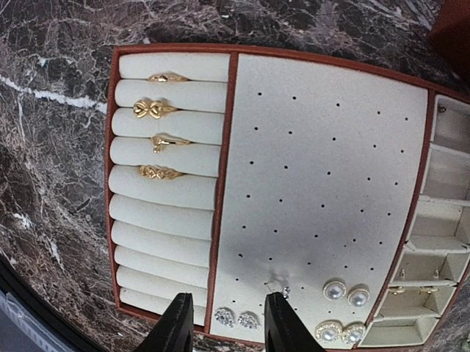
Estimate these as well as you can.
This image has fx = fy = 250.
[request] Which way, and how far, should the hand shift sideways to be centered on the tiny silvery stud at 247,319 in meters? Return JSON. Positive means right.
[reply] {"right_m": 0.010}
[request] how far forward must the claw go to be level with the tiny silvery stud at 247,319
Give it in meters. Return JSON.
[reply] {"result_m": 0.012}
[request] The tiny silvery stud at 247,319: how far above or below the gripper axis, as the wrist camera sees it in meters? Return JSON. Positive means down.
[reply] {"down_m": 0.032}
